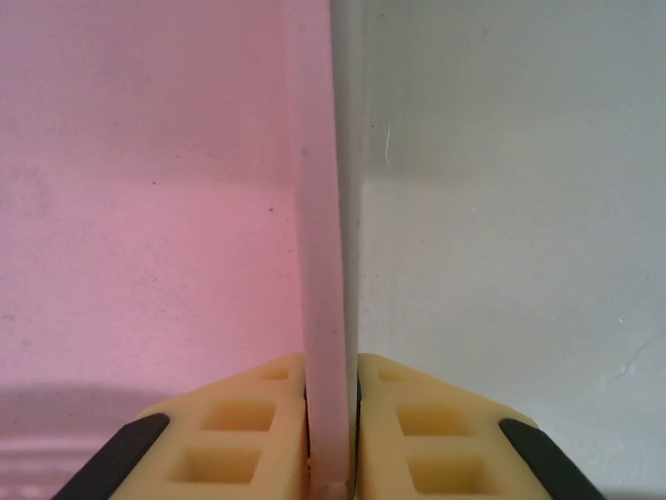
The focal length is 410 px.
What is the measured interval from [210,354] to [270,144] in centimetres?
7.5

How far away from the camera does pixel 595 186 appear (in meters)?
0.126

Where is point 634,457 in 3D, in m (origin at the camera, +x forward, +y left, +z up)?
(0.146, -0.110, -0.076)

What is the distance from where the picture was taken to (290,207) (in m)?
0.129

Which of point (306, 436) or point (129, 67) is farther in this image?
point (129, 67)

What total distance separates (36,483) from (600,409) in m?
0.213

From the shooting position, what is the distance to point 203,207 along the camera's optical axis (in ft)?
0.427

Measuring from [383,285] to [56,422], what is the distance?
132 millimetres

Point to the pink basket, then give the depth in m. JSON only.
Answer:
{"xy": [156, 208], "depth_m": 0.131}

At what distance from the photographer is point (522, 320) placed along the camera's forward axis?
5.35 inches

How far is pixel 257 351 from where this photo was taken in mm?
141

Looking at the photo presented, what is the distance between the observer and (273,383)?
0.245 feet

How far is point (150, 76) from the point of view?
0.122m

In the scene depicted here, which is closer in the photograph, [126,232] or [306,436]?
[306,436]

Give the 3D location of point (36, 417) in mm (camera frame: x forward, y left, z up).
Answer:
(150, 110, -63)

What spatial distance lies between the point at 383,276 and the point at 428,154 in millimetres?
41

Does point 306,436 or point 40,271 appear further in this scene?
point 40,271

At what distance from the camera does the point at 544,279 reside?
133mm
